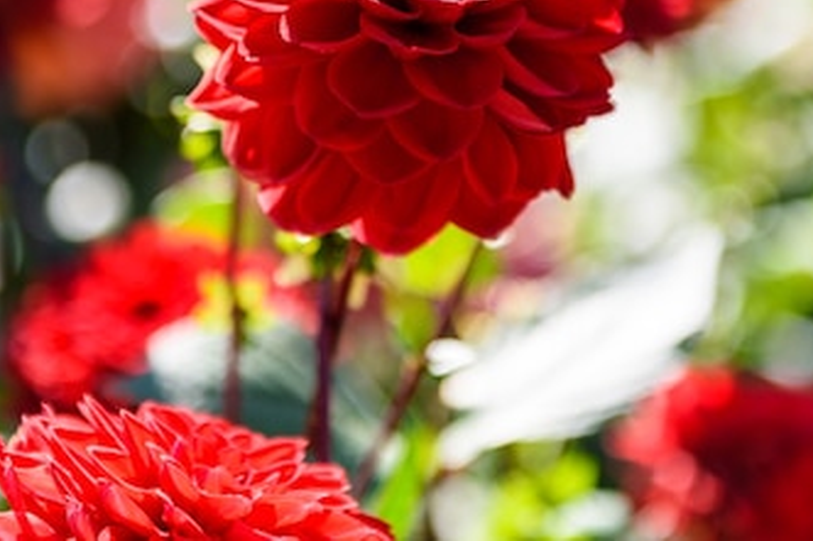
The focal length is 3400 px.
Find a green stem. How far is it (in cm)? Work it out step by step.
Pixel: (415, 375)
Edge pixels: (356, 490), (481, 243)
Apparent size = √((481 - 356)² + (490 - 243)²) = 277 px
True size ≈ 7.0 cm
Distance from the camera = focal length × true size / apparent size = 3400 × 7.0 / 277 = 85.9 cm
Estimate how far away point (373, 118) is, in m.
0.75
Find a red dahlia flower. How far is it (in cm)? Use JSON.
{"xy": [407, 45], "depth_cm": 74.6}
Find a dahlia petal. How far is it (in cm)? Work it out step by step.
Pixel: (459, 77)
Edge pixels: (407, 77), (503, 77)
Apparent size = 503 - 407 = 96 px
True size ≈ 2.1 cm
Distance from the camera = focal length × true size / apparent size = 3400 × 2.1 / 96 = 74.4 cm
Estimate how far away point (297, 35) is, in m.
0.74
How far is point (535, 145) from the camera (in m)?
0.76
